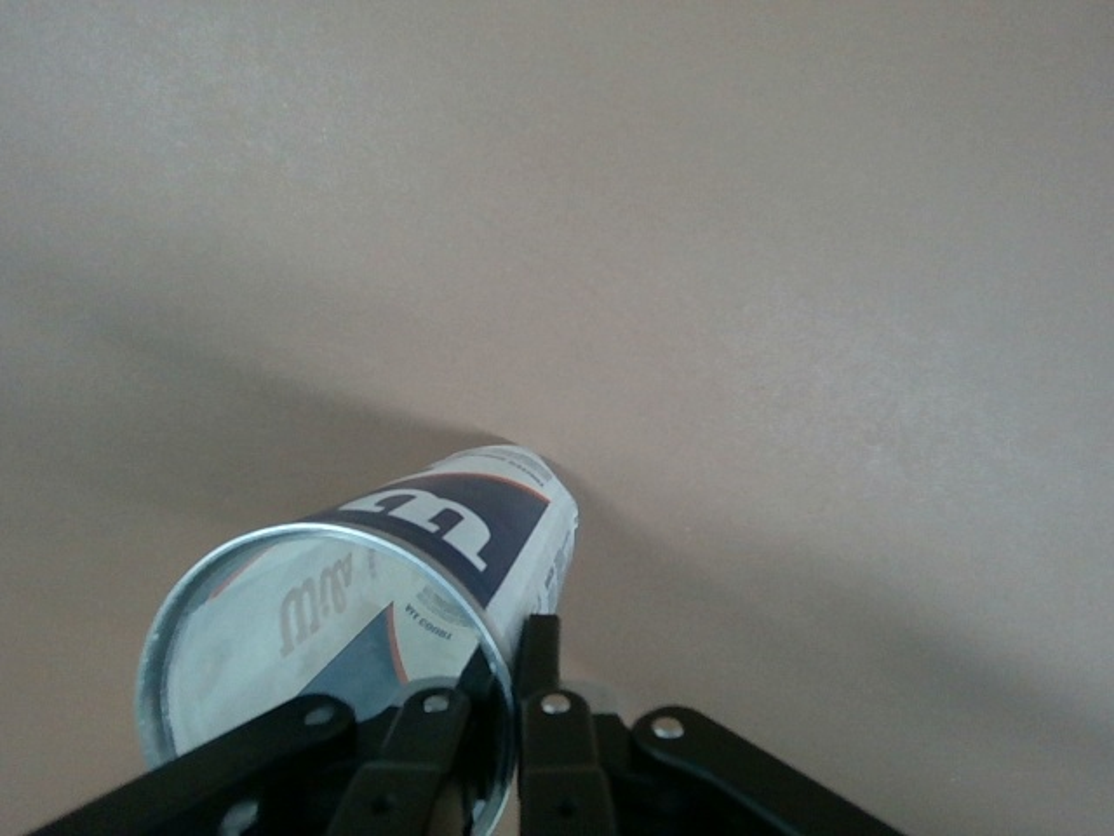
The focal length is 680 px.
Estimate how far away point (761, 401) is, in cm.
33.0
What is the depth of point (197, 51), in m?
0.304
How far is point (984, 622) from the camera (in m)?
0.347
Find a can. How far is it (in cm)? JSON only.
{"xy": [361, 601], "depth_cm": 20.9}
